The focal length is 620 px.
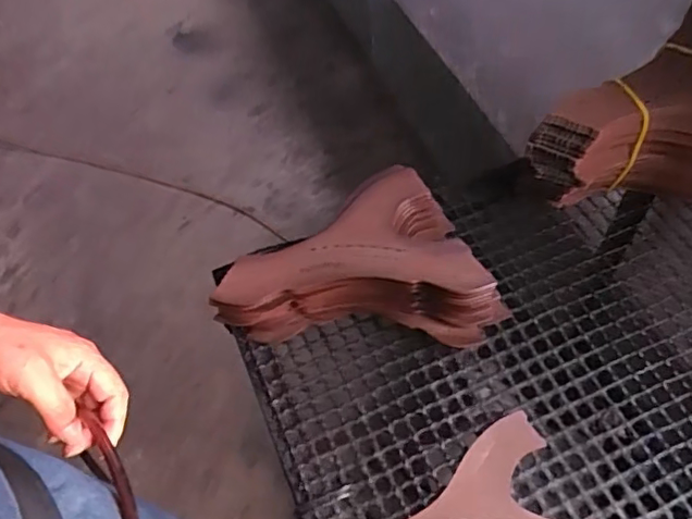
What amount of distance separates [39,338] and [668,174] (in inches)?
23.56

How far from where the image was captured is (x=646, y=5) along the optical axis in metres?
0.894

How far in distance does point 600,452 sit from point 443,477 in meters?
0.136

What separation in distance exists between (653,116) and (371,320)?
0.323 metres

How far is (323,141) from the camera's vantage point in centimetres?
164.9

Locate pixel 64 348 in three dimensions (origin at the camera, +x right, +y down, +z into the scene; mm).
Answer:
(-207, 66, 459)

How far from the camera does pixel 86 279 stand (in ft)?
5.281

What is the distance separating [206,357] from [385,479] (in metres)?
1.038

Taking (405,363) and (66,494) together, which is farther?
(405,363)

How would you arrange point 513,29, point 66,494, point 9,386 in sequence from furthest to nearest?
point 513,29, point 9,386, point 66,494

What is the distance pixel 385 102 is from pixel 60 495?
155.5 cm

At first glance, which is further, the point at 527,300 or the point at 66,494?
the point at 527,300

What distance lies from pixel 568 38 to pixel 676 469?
79.1cm

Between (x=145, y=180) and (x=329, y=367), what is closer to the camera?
(x=329, y=367)

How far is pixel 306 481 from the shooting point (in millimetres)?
520

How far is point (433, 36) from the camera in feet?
4.589

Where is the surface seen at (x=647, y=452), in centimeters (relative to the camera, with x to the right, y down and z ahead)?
(25.7, 16.4, 51.3)

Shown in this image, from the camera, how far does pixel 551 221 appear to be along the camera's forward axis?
65.1 centimetres

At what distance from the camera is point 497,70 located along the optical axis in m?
1.242

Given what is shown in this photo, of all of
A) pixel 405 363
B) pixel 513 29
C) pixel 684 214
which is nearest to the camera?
pixel 405 363

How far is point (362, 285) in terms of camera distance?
0.543m

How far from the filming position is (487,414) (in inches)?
21.34

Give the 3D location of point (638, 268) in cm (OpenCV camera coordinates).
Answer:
(29.5, 0.9, 61.2)
